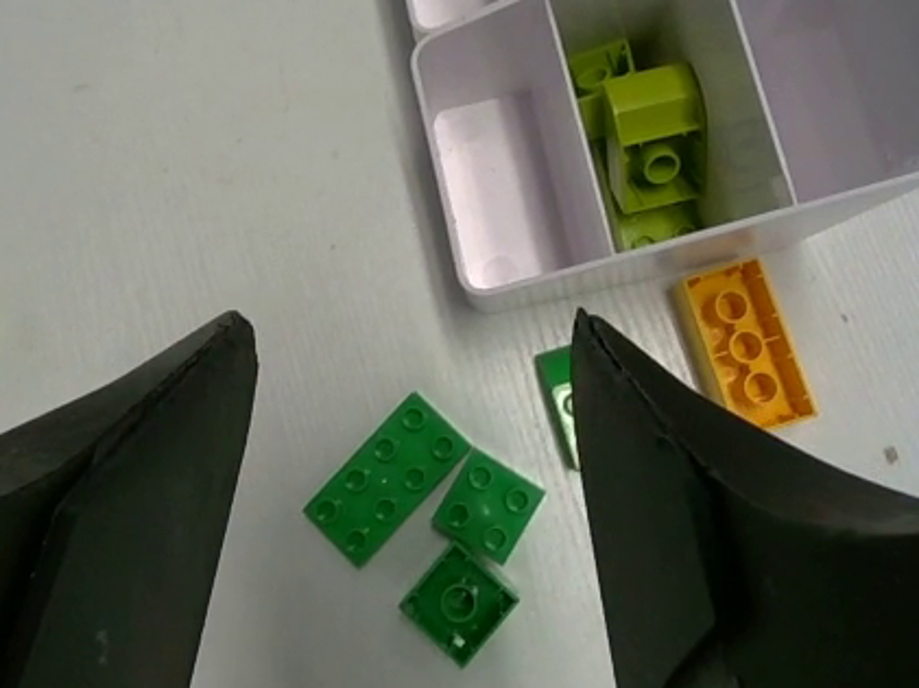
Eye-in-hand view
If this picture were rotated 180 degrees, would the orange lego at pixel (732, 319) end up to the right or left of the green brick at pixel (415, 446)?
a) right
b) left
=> b
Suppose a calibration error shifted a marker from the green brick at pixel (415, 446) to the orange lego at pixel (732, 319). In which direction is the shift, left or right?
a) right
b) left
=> a
